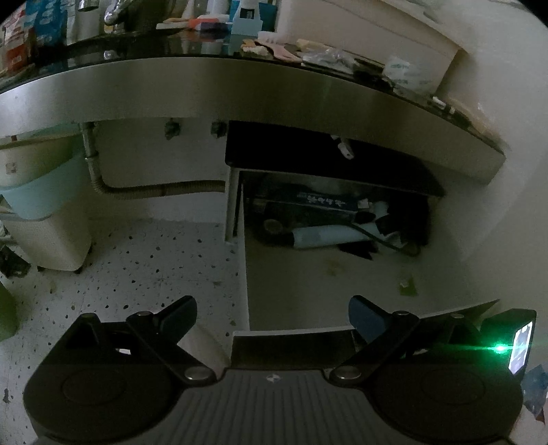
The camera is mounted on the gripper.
[request] How far is the spot at pixel [305, 433] from the spot at pixel [172, 318] in inches? Digits only.
[reply] 3.1
[request] What's the depth of the spot at pixel [305, 433] in this frame in inches? Digits only.
[reply] 1.6
[request] What distance separates the spot at pixel [172, 318] from the camera in inches? Digits only.
[reply] 4.0
[request] does the spot at pixel [190, 67] sit closer to the lens than the spot at pixel [137, 281] does
(yes/no)
[reply] yes
[request] Is the spot at pixel [367, 115] more in the foreground than the spot at pixel [254, 29]? (yes/no)
[reply] yes
[request] Give the depth of the spot at pixel [143, 148] relative to the camera. Use inches. Digits only.
[reply] 27.1
